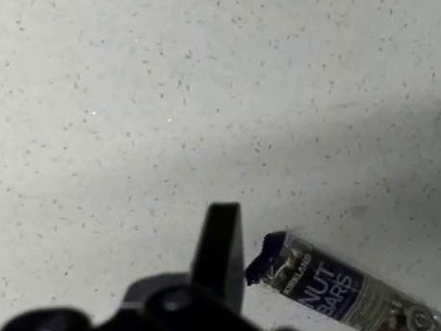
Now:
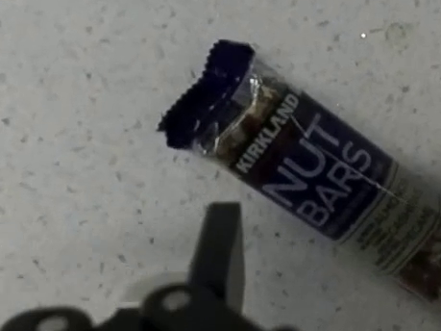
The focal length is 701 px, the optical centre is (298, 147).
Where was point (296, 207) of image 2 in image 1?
[316, 308]
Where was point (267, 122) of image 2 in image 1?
[296, 270]
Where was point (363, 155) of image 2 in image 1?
[347, 278]
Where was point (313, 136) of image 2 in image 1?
[320, 273]
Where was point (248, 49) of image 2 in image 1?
[282, 233]
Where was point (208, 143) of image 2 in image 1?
[267, 280]
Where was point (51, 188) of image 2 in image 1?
hidden
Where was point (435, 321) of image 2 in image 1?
out of view
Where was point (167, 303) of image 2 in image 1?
on the gripper
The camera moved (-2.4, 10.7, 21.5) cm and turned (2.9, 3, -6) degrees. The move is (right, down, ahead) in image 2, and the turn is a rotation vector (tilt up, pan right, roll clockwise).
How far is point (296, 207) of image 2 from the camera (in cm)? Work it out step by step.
Same point in image 1: (316, 308)
Lens distortion: small
With the camera's turn undone = (316, 308) rotated by (-2.9, -3, 6) degrees = (260, 345)
Shift in y = 345 - 207 = 138 px
Pixels from centre = 345 - 147 = 198 px
Depth = (focal length × move down - pixels from centre × move ahead) / shift = (701 × 10.7 - 198 × 21.5) / 138 = (7500.7 - 4257) / 138 = 3243.7 / 138 = 23.5 cm
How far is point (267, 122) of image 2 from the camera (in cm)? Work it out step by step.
Same point in image 1: (296, 270)
Lens distortion: small
With the camera's turn undone = (296, 270) rotated by (-2.9, -3, 6) degrees = (244, 304)
Shift in y = 304 - 122 = 182 px
Pixels from centre = 304 - 147 = 157 px
Depth = (focal length × move down - pixels from centre × move ahead) / shift = (701 × 10.7 - 157 × 21.5) / 182 = (7500.7 - 3375.5) / 182 = 4125.2 / 182 = 22.7 cm
